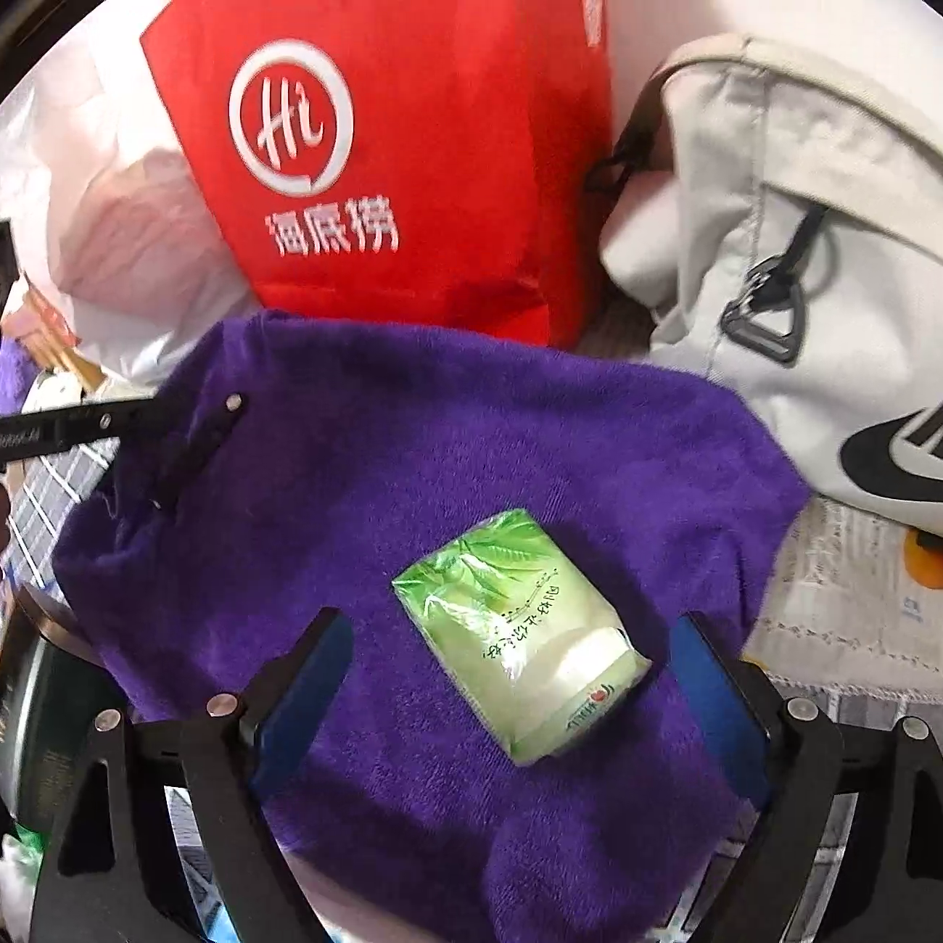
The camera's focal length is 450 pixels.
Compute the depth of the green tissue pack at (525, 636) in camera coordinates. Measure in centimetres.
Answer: 12.9 cm
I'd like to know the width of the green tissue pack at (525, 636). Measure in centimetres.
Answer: 5.2 cm
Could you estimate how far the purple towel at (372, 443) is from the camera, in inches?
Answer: 8.4 in
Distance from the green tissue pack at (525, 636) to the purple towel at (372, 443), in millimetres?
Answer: 131 mm
